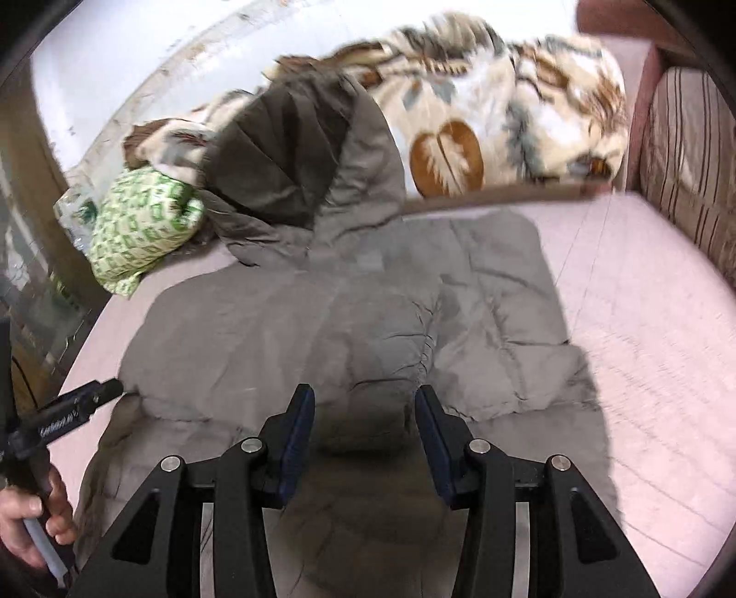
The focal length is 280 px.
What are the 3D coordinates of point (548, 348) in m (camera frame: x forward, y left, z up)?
(0.151, -0.117, -0.020)

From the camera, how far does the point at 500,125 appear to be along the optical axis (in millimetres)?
283

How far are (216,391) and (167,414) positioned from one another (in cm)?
8.3

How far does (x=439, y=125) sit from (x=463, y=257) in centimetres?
25.2

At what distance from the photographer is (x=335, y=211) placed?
1.126 feet

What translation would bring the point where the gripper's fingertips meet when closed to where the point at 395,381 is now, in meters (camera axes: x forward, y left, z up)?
(0.018, -0.016, 0.002)

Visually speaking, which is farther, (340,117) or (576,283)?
(340,117)

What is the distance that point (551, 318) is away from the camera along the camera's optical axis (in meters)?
0.161

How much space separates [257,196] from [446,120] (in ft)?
0.931

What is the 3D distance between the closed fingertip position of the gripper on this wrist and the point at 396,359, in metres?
0.032

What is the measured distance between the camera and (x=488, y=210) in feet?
1.179

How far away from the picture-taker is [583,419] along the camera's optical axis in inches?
4.84

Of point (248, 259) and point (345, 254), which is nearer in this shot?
point (345, 254)

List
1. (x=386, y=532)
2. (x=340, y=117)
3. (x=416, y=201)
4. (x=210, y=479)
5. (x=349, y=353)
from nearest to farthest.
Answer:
(x=210, y=479), (x=386, y=532), (x=349, y=353), (x=340, y=117), (x=416, y=201)

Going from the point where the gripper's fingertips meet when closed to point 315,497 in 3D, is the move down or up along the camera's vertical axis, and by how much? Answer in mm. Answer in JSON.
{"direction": "down", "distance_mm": 71}

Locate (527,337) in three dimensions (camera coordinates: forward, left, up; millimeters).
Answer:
(158, -105, -13)

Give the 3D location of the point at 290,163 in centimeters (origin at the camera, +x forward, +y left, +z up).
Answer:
(30.6, 8.9, 19.0)

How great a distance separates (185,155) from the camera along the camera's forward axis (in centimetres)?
36.5

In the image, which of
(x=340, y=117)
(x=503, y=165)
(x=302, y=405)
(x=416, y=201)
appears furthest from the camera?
(x=416, y=201)

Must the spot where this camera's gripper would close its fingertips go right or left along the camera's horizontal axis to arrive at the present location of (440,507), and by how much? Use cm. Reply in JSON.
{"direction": "right", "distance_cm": 3.9}

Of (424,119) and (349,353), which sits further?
(424,119)

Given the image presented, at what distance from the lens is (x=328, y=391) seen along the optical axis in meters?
0.158

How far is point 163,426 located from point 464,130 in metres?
0.500

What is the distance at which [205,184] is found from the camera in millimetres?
292

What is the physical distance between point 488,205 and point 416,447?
14.09 inches

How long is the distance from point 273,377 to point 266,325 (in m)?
0.043

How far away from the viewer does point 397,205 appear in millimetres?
334
